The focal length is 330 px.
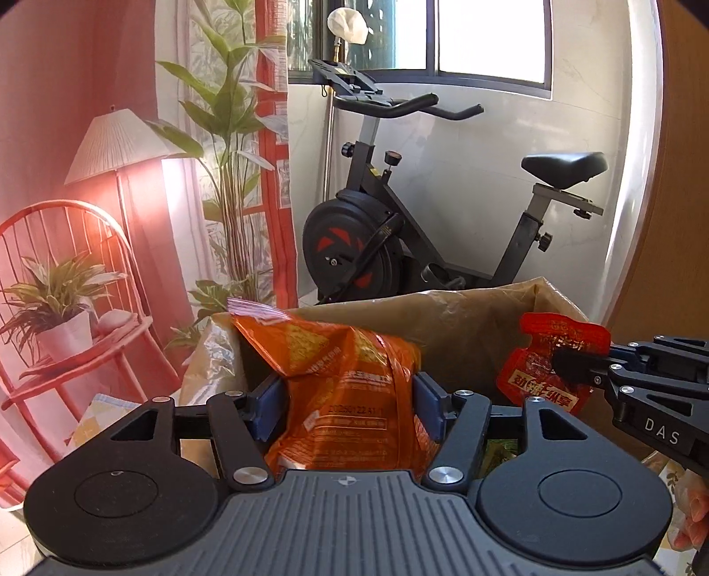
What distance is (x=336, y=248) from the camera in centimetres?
123.5

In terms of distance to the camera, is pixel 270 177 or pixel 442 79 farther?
pixel 442 79

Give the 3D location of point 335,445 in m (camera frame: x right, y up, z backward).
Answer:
(-0.005, -0.058, -0.122)

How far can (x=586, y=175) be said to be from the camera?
0.561 metres

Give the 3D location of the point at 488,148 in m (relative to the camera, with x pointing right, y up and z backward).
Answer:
(0.483, 0.518, -0.981)

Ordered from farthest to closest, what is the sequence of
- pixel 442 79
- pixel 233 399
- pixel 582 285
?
pixel 442 79 → pixel 582 285 → pixel 233 399

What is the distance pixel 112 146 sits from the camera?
0.471m

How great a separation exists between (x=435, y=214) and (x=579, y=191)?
1.926 feet

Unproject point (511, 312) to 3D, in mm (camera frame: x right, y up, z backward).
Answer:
(148, -12, -276)

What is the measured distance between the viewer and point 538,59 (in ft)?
2.624

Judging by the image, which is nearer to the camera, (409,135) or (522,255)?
(522,255)

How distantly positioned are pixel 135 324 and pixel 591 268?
4.385 feet

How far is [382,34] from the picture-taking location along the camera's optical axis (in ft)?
3.666

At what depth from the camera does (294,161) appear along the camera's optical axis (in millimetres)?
1266

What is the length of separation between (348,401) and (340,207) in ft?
3.555

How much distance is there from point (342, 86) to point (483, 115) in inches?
19.22

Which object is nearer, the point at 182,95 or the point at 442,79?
the point at 182,95

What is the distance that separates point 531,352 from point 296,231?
1268 mm

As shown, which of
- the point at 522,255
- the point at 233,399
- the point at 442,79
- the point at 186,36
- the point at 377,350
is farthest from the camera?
the point at 442,79

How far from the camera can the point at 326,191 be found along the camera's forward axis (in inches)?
55.70

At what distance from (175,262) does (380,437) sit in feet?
2.385

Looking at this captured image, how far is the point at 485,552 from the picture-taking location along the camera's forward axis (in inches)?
1.49

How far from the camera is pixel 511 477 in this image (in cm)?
5.5
